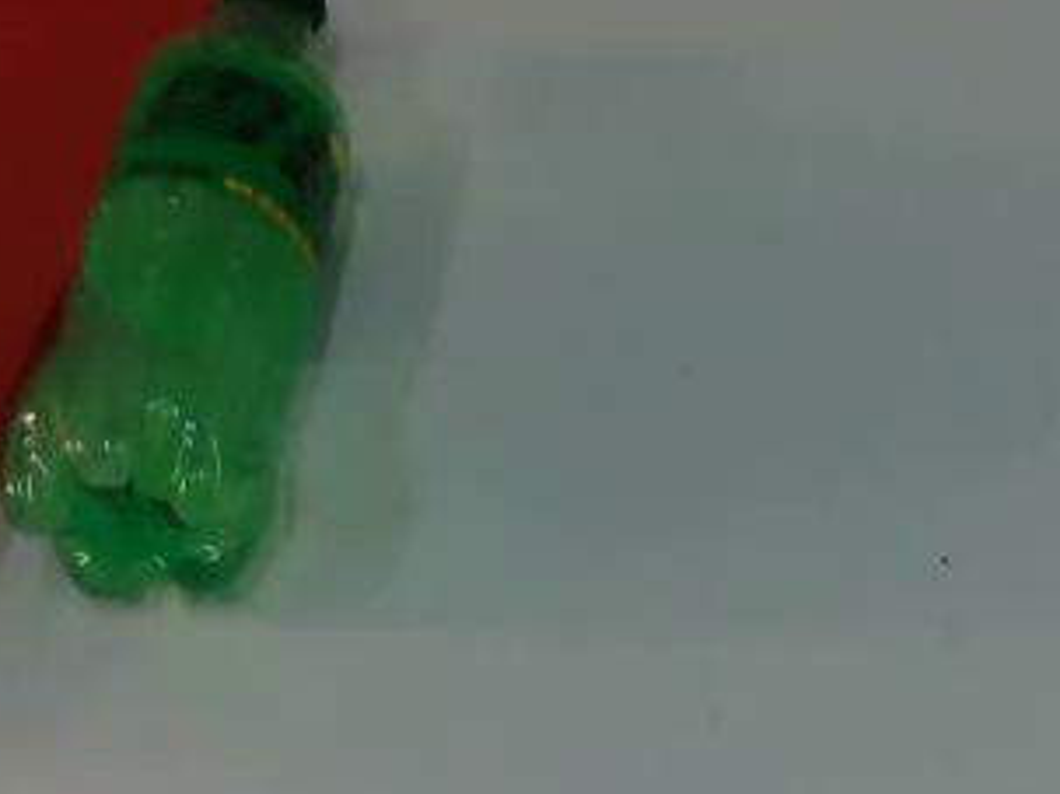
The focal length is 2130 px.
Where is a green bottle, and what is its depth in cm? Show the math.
Pixel: (159, 410)
Edge pixels: (86, 246), (319, 297)
Apparent span = √((319 - 86)² + (297 - 246)²) = 239 px
True span ≈ 5.9 cm
Distance = focal length · true span / apparent span = 2130 · 5.9 / 239 = 52.6 cm
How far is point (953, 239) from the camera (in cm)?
61.8
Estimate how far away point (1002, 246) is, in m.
0.615
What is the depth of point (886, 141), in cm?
65.0
